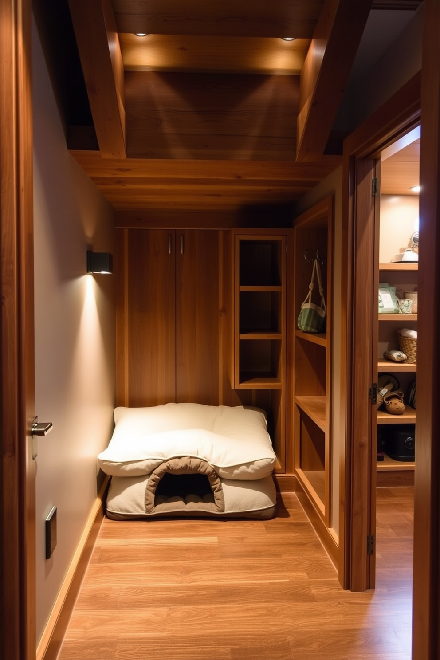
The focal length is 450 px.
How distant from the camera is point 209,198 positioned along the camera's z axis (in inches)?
124

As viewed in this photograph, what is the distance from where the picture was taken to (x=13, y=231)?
1331 millimetres

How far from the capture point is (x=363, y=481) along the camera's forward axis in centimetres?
221

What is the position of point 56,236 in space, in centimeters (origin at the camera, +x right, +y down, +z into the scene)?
(-70, -40, 194)

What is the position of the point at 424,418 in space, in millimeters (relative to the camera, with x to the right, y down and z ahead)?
(541, 234, 1190)

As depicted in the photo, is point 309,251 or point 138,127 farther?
point 309,251

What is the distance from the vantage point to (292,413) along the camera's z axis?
339 centimetres

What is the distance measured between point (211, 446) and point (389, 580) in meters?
1.24

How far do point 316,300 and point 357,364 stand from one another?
3.75 ft

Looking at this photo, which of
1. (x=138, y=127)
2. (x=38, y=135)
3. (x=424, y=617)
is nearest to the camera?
(x=424, y=617)

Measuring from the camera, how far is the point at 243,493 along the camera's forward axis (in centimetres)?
291

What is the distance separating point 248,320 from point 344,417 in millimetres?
1729

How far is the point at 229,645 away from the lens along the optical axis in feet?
6.13

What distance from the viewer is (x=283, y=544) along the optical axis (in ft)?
8.69

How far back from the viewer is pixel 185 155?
218 centimetres

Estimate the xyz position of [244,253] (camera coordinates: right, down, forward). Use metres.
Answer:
(0.20, -0.65, 3.79)

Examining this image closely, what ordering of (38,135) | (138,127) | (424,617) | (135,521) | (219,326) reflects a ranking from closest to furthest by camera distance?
1. (424,617)
2. (38,135)
3. (138,127)
4. (135,521)
5. (219,326)

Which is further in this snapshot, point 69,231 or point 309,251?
point 309,251

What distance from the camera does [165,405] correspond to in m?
3.68

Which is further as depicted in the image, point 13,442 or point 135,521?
point 135,521

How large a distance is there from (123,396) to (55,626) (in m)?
2.07

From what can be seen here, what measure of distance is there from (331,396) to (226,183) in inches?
54.5

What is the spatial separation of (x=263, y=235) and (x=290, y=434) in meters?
1.51
